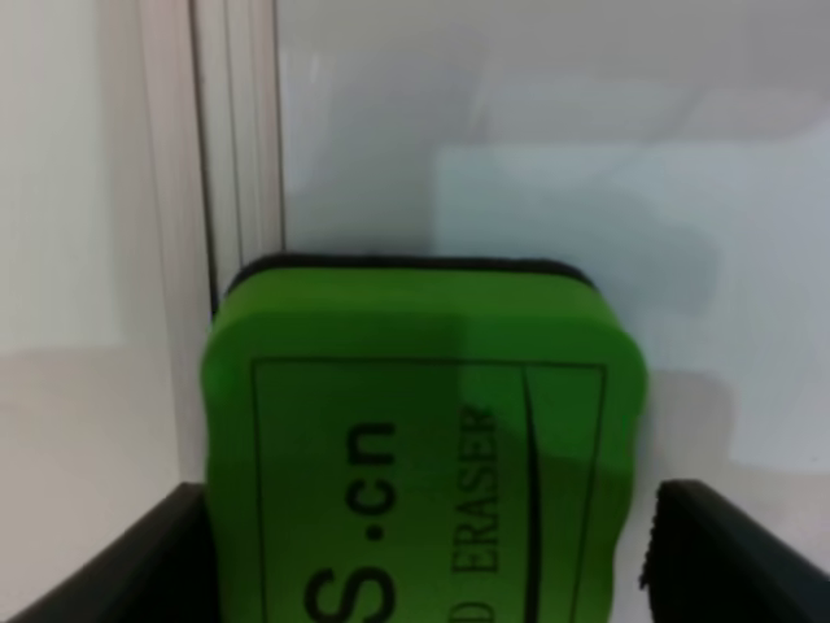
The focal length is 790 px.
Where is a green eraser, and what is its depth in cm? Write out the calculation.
Location: (422, 422)
Edge pixels: (210, 440), (632, 440)
Size in pixels = 632 - 210 = 422 px
Physical size ≈ 5.5 cm
Distance from the camera = focal length × physical size / size in pixels = 790 × 5.5 / 422 = 10.3 cm
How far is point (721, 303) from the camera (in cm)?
13.4
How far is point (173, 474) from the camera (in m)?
0.146
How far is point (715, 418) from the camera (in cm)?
14.4
